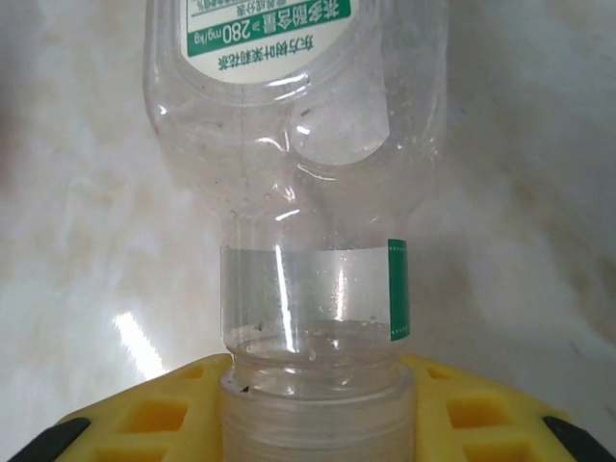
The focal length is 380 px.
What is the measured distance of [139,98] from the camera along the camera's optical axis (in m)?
0.147

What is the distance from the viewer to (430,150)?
13.1 centimetres

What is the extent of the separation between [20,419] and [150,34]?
0.487ft

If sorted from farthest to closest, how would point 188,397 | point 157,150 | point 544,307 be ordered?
1. point 157,150
2. point 544,307
3. point 188,397

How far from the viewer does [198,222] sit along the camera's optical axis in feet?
0.445

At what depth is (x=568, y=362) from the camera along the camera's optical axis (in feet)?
0.381

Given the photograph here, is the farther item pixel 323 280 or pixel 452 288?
pixel 452 288

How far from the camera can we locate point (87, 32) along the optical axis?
0.155 m

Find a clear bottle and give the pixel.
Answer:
(298, 144)

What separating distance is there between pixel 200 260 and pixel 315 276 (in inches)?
2.57

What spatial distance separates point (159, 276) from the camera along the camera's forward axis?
13.3 centimetres

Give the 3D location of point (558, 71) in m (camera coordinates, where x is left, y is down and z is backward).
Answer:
(-0.089, -0.058, -0.133)

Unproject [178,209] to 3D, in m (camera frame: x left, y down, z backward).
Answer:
(0.047, -0.009, -0.137)

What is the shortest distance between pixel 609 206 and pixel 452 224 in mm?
51

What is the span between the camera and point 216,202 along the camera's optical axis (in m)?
0.130

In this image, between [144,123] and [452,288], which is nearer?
[452,288]

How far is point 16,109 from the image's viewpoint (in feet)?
0.498

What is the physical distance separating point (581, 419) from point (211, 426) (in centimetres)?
11.3
